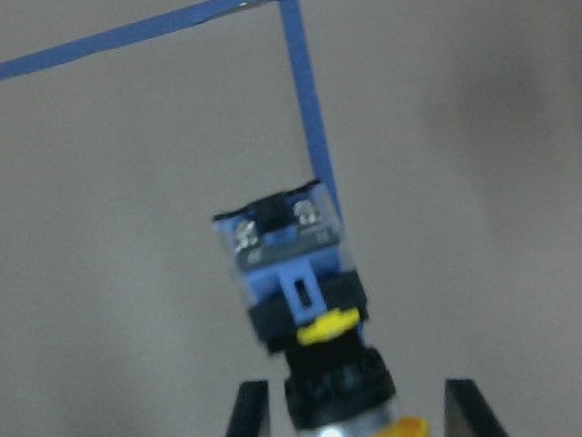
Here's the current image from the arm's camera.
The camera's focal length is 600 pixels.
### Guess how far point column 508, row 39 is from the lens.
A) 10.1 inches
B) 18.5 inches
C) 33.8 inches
A)

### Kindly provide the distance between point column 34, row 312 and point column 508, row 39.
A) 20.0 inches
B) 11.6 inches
B)

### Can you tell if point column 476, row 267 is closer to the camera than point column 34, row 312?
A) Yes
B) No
A)

